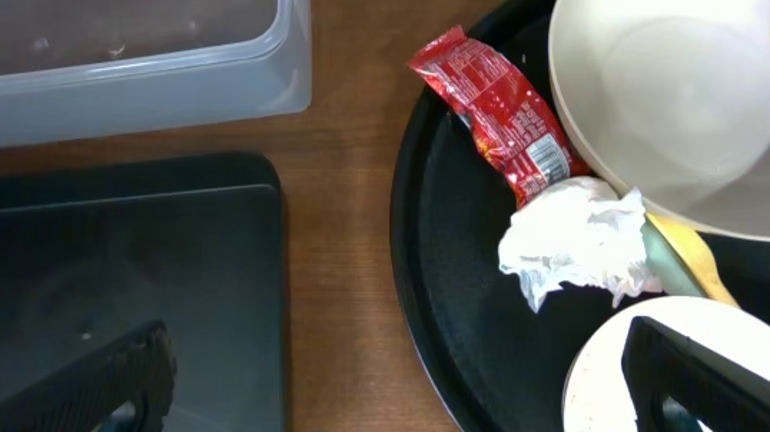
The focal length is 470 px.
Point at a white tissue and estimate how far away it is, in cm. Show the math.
Position in the image: (570, 242)
Opposite edges: (500, 262), (640, 232)
Size in pixels = sqrt((640 - 500)^2 + (262 - 232)^2) = 143 px
Physical size: about 7.5 cm
Distance from the camera = focal length * physical size / size in pixels = 470 * 7.5 / 143 = 24.7 cm
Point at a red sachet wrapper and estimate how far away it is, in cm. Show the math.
Position in the image: (465, 70)
Opposite edges: (473, 136), (532, 89)
Size in pixels = sqrt((532 - 473)^2 + (136 - 89)^2) = 75 px
Physical size: about 4.4 cm
Distance from the camera = focal length * physical size / size in pixels = 470 * 4.4 / 75 = 27.6 cm
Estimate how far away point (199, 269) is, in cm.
28.5
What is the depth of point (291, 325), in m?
0.275
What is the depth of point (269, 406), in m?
0.261
